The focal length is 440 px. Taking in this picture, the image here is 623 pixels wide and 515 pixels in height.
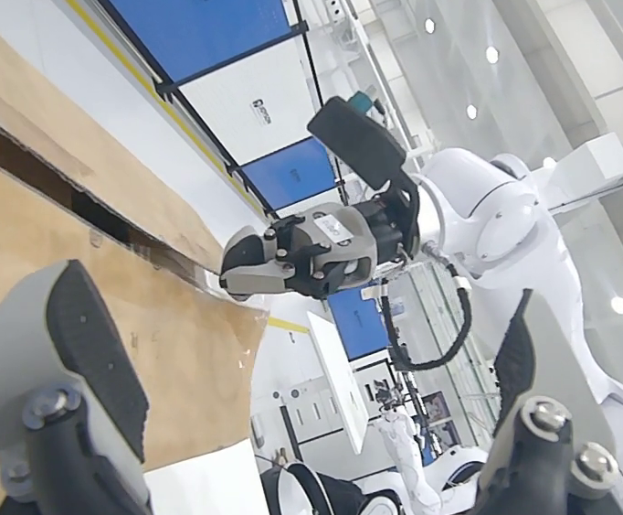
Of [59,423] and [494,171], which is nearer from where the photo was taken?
[59,423]

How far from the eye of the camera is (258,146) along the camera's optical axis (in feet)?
13.770

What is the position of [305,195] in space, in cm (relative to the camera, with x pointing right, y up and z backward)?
(-6.6, 76.5, -541.5)

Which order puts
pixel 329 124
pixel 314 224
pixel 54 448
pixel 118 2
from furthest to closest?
pixel 118 2 → pixel 314 224 → pixel 329 124 → pixel 54 448

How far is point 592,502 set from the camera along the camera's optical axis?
76mm

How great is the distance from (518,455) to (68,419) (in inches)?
3.16

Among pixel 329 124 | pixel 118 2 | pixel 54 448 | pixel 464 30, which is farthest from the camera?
pixel 464 30

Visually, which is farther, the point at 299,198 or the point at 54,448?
the point at 299,198

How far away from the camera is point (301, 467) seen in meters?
2.104

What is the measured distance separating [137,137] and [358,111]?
2.543 meters

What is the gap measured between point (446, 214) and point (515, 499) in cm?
31.6

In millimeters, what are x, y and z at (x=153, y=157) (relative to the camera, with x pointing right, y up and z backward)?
(-956, 604, -2635)

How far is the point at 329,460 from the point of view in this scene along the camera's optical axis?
9.832ft

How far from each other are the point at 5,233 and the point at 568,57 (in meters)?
6.310

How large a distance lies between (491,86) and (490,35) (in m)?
0.696

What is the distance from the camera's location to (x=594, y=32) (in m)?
5.100

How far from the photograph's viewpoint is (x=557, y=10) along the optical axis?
202.46 inches

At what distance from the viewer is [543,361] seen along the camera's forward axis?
0.095 m

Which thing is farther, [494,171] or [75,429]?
[494,171]

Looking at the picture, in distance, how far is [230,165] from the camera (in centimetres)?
435.1

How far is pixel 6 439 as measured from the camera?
3.00 inches

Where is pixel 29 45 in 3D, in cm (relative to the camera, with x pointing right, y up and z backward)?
(-115.1, 86.6, -174.7)

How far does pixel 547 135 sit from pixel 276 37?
4420 mm
